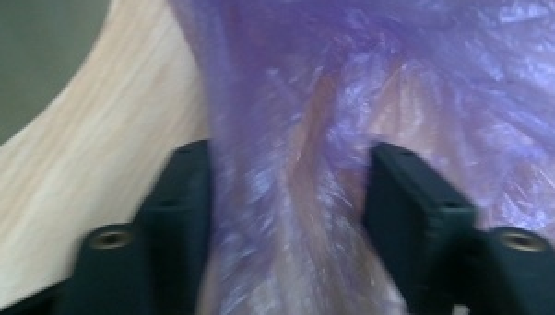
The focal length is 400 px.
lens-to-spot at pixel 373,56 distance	12.5 centimetres.
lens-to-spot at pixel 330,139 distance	10.6 centimetres.
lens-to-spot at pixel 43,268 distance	10.2 centimetres.
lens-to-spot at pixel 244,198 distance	9.7 centimetres.
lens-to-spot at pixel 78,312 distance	5.3 centimetres.
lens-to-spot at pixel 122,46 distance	13.7 centimetres.
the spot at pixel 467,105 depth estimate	11.6 centimetres.
